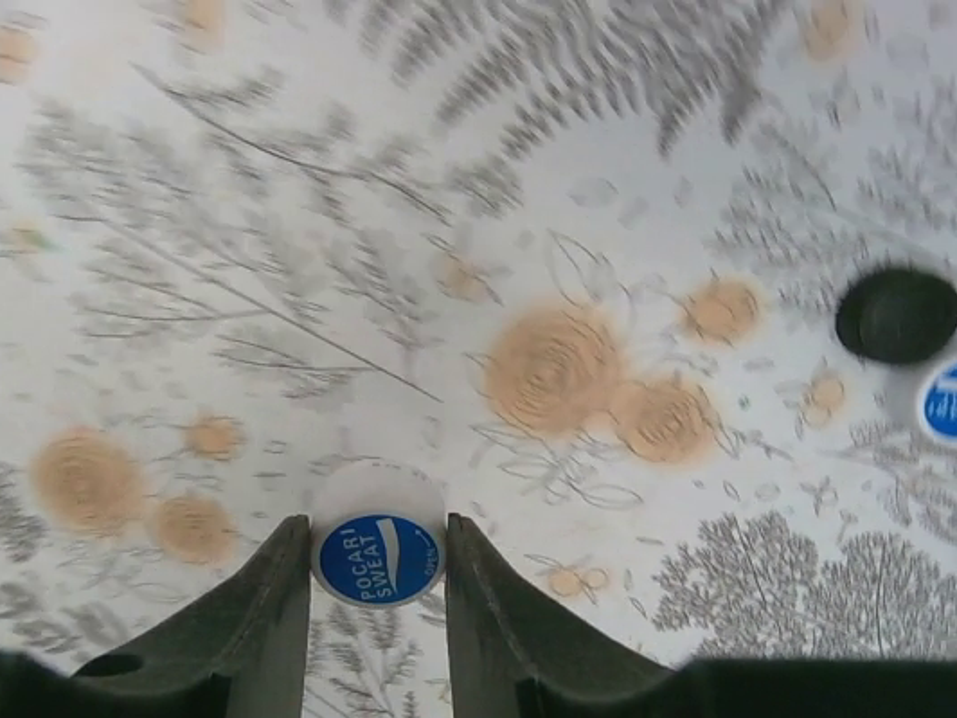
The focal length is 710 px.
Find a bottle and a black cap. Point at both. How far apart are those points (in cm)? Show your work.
Bottle: pixel (380, 511), depth: about 13.9 cm
Black cap: pixel (900, 314), depth: about 20.6 cm
Gap across the image: about 16.1 cm
Depth gap = 20.6 - 13.9 = 6.7 cm
Straight-line distance = sqrt(gap across the image^2 + depth gap^2) = sqrt(16.1^2 + 6.7^2) = 17.4 cm
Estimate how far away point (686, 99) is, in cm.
20.3
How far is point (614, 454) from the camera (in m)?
0.239
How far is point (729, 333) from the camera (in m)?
0.223
